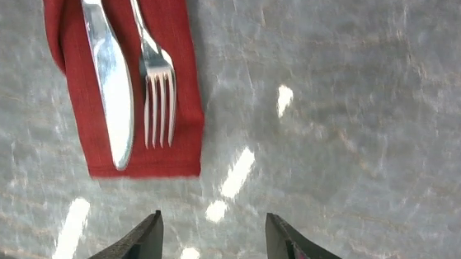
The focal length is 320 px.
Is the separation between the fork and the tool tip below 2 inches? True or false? false
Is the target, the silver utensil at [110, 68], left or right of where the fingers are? left
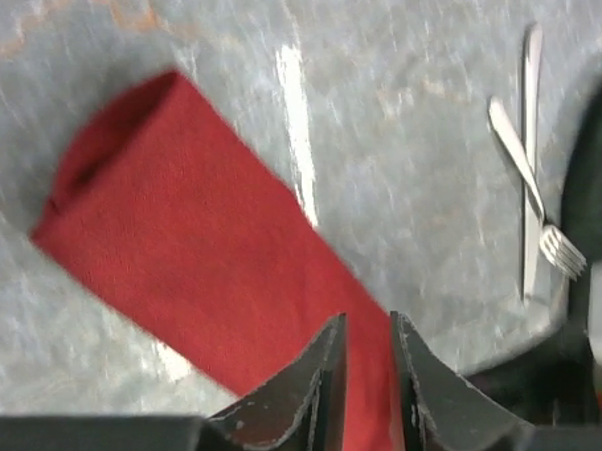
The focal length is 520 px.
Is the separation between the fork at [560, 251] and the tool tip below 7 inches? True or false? false
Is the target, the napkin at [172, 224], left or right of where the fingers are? left
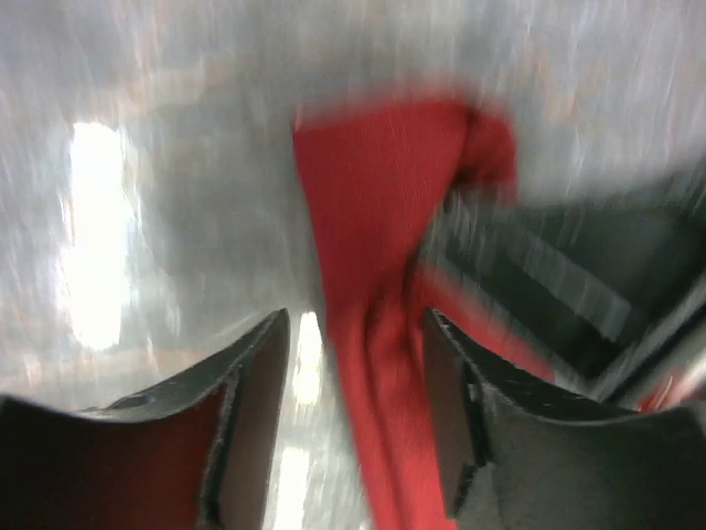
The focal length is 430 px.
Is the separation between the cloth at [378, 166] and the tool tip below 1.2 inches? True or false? false
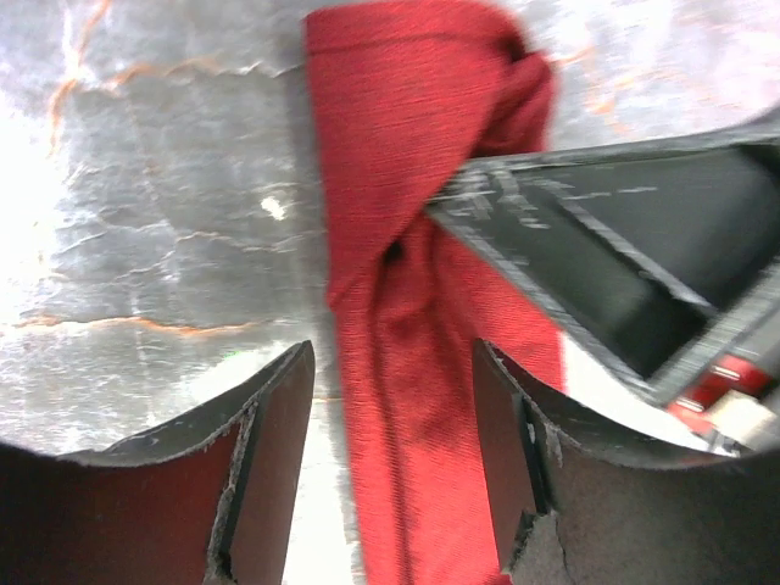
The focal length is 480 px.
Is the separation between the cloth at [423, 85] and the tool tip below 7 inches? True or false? true
